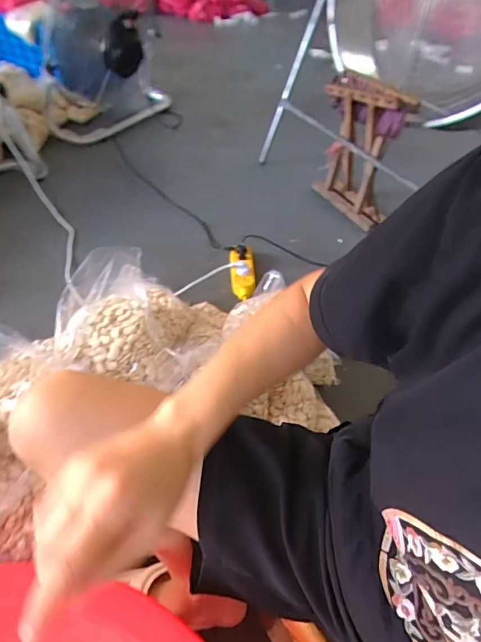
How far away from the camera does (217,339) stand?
80.3 cm

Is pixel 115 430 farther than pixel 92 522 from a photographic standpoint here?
Yes

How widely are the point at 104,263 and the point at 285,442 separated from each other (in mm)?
407

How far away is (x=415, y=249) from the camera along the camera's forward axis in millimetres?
236

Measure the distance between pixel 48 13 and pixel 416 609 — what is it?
196.8 cm

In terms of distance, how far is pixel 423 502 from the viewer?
0.771 ft

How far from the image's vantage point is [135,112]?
171.0cm

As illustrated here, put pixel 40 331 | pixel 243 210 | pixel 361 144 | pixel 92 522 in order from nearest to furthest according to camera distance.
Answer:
1. pixel 92 522
2. pixel 40 331
3. pixel 361 144
4. pixel 243 210

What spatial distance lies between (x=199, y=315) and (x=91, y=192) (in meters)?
0.729

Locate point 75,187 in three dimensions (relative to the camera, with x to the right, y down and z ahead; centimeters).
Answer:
(-52.8, -42.7, 132.9)

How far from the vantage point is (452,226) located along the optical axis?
0.203 m

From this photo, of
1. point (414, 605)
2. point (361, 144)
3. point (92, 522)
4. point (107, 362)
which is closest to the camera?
point (92, 522)

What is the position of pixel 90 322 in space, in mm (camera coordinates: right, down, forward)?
(-252, 3, 696)

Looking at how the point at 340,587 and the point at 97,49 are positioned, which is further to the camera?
the point at 97,49

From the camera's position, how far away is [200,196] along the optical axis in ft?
4.907

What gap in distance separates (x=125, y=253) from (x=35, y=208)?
77.2 cm

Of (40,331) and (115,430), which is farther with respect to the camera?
(40,331)

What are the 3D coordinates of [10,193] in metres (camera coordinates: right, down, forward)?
(-0.696, -0.385, 1.255)

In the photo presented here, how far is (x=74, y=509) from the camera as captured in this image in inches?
9.71

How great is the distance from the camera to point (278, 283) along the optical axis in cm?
71.8

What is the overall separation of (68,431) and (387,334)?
0.991 ft

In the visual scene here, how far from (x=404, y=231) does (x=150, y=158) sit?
1352 mm

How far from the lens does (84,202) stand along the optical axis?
134.3 centimetres
